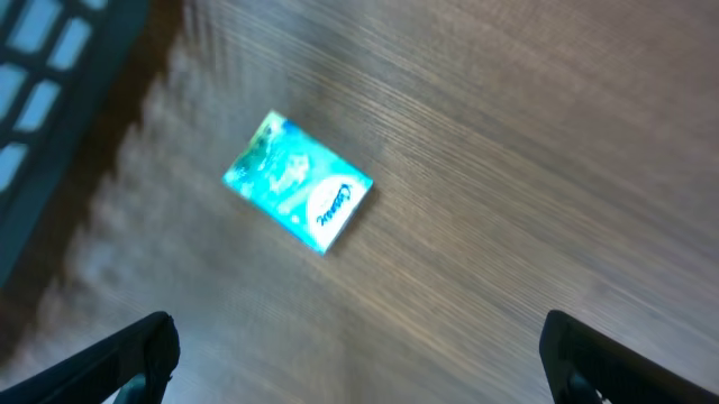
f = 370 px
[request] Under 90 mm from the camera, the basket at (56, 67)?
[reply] no
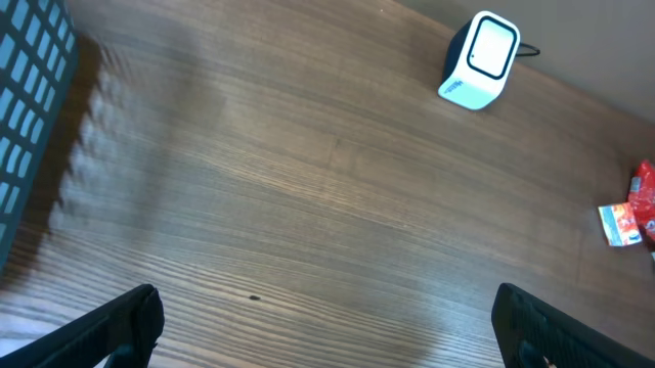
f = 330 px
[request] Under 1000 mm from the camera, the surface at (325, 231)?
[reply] yes
